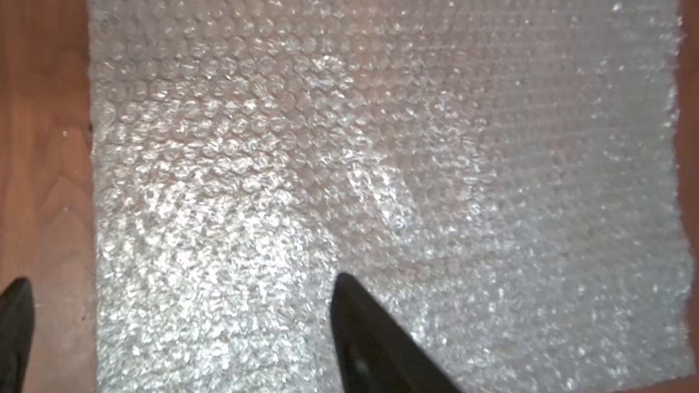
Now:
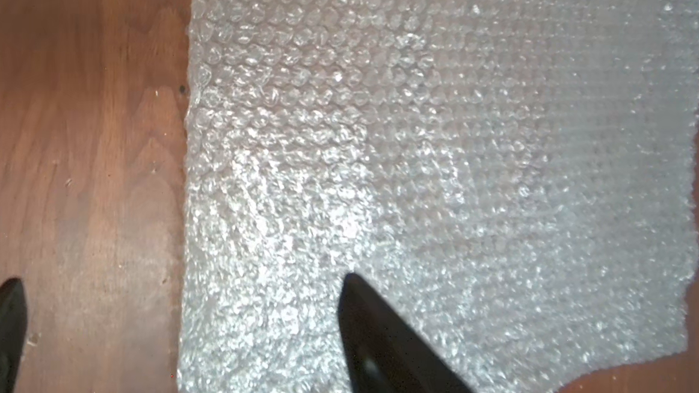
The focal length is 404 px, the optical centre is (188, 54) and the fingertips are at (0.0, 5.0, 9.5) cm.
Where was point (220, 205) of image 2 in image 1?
[134, 239]
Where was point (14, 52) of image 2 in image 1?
out of view
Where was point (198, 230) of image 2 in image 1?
[111, 266]
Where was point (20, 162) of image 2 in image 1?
out of view
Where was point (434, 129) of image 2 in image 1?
[362, 149]
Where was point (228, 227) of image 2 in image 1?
[144, 261]
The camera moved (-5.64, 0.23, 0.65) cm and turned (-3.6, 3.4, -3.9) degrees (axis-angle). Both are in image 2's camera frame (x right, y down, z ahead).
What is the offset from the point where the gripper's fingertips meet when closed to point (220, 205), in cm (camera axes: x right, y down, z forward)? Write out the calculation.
In image 1: (134, 239)
Lens distortion: small
Corrected for the turn = (134, 239) rotated by (3.6, -3.4, 3.9) degrees = (100, 206)
Disparity in x = 100 - 220 = -120 px
Pixels from centre = 100 - 188 = -88 px
Depth = (focal length * move right - pixels from centre * move ahead) / disparity = (404 * (-5.64) - (-88) * 0.65) / (-120) = (-2278.56 - (-57.2)) / (-120) = -2221.36 / (-120) = 18.5 cm
Right of the camera: about 1.5 cm
Down from the camera: about 6.5 cm
Offset = (right, down, depth) - fingertips = (1.5, 6.5, 18.5) - (0.0, 5.0, 9.5) = (1.5, 1.5, 9.0) cm
Would the fingertips close on that exact spot? no
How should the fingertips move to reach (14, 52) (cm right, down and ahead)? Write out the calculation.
In image 1: out of view, so can't triangulate
Depth by eye: about 16.1 cm
Right of the camera = (x - centre x) * depth / focal length = (14 - 188) * 16.1 / 404 = -6.9 cm
Down from the camera = (y - centre y) * depth / focal length = (52 - 54) * 16.1 / 404 = -0.1 cm
Offset = (right, down, depth) - fingertips = (-6.9, -0.1, 16.1) - (0.0, 5.0, 9.5) = (-6.9, -5.1, 6.6) cm
Would the fingertips close on that exact spot? no
